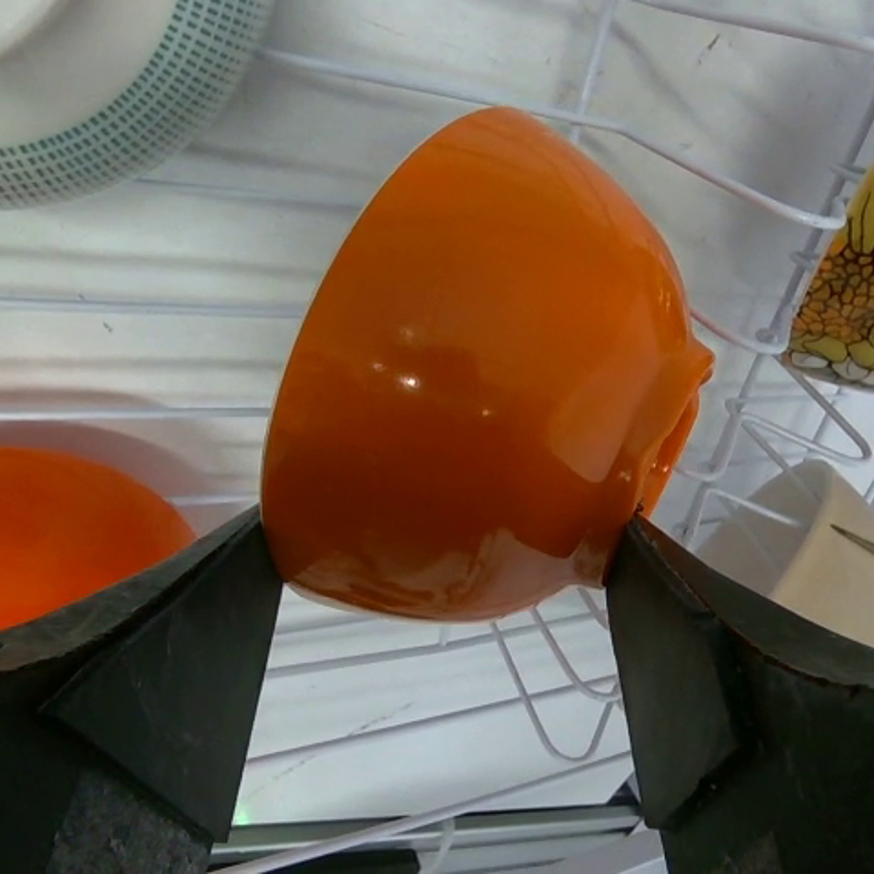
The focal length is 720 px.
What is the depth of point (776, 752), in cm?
6.8
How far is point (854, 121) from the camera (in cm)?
25.8
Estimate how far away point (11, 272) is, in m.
0.17
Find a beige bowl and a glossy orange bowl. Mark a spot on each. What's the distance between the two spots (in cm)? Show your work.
Beige bowl: pixel (836, 565), depth: about 21.2 cm
Glossy orange bowl: pixel (496, 372), depth: about 11.3 cm
Difference across the image: about 11.6 cm
Depth difference = 21.2 - 11.3 = 9.9 cm
Total distance = sqrt(difference across the image^2 + depth difference^2) = sqrt(11.6^2 + 9.9^2) = 15.3 cm
